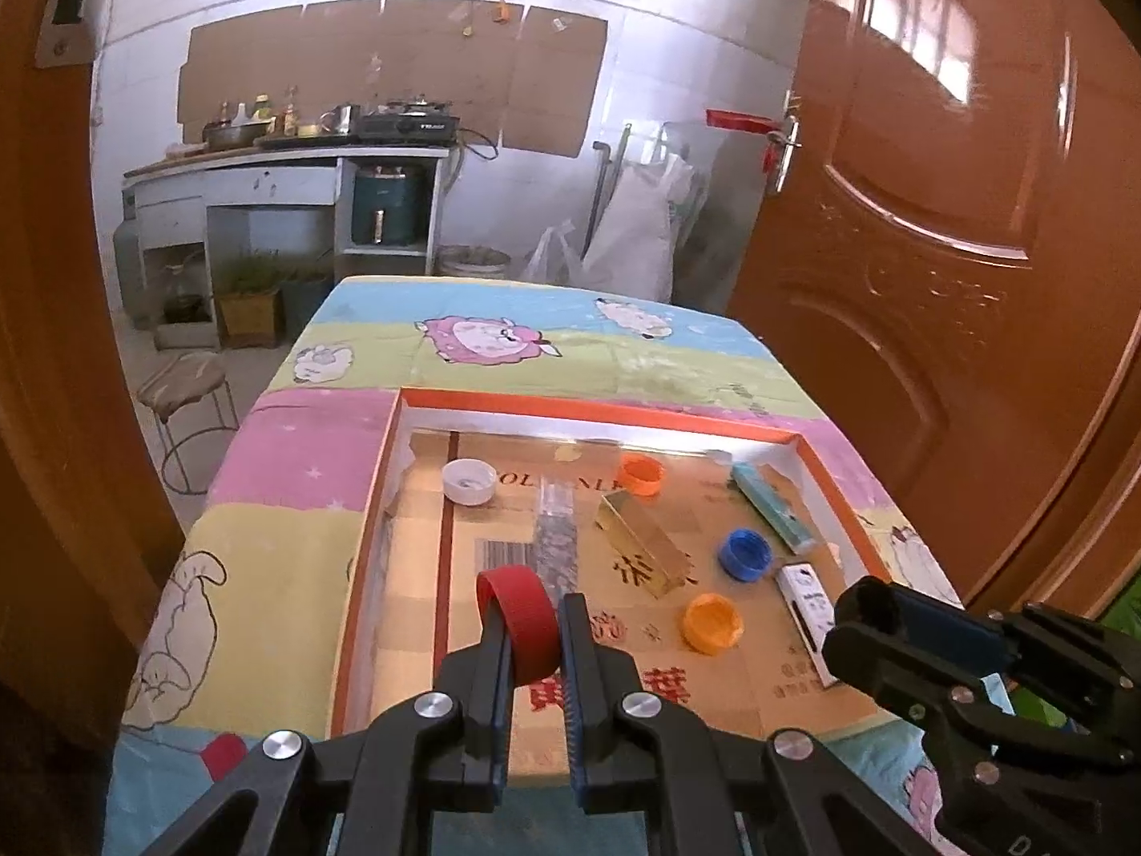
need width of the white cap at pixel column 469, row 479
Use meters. Close to 0.031 meters.
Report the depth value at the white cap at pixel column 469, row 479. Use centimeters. Depth: 27.3 centimeters.
